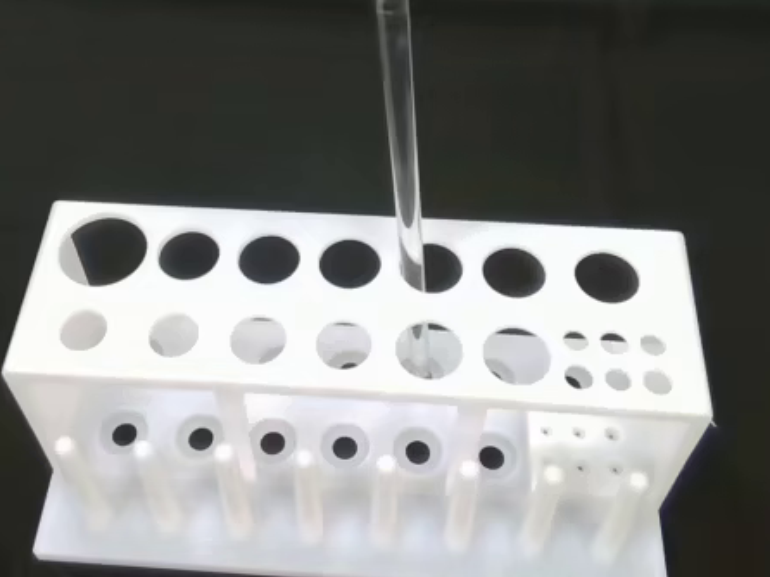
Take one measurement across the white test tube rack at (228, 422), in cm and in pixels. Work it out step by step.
Actual size ~ 22.6 cm
Edge pixels: (7, 381), (710, 413)
Apparent size = sqrt((710 - 7)**2 + (413 - 381)**2) = 704 px
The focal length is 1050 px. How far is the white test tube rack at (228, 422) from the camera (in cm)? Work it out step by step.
Depth = focal length * actual size / apparent size = 1050 * 22.6 / 704 = 33.7 cm
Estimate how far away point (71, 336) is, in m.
0.358
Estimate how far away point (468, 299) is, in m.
0.357
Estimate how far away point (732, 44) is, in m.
0.553
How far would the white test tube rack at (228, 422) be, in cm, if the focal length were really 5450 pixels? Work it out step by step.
Depth = focal length * actual size / apparent size = 5450 * 22.6 / 704 = 175.0 cm
